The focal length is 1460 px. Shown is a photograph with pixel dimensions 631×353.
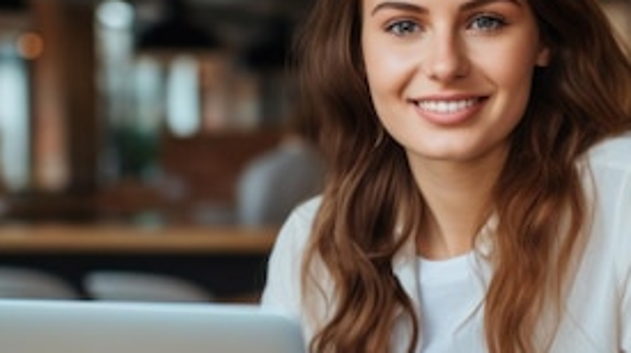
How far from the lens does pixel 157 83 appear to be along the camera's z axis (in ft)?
59.4

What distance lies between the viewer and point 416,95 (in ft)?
5.26

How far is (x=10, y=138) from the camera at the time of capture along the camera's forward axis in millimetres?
14887

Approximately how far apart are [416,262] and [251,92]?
1909 cm

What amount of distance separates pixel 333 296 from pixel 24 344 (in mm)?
679

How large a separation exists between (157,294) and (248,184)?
2.20 metres

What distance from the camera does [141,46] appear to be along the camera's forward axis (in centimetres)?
998

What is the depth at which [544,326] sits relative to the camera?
61.5 inches

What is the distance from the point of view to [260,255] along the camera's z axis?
6.35 m

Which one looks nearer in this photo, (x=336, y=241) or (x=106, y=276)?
(x=336, y=241)

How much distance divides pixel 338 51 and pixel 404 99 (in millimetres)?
178

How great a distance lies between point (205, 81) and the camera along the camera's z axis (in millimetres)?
19743

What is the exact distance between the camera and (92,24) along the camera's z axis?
15.3 meters

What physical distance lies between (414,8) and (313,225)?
0.32 metres

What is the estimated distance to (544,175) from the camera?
1.61 meters

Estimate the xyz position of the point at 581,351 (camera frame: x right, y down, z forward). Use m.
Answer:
(0.28, 0.19, 1.56)

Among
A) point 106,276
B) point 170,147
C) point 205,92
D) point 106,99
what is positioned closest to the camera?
point 106,276

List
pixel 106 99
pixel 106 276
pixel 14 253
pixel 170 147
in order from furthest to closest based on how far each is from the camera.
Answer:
pixel 106 99 > pixel 170 147 > pixel 14 253 > pixel 106 276

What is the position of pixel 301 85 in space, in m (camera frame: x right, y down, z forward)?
(-0.02, -0.12, 1.86)

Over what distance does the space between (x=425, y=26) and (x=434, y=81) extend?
0.23 ft

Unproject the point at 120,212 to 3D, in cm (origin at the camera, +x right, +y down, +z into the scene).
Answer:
(-155, 28, 1156)

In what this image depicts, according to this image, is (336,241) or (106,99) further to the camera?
(106,99)
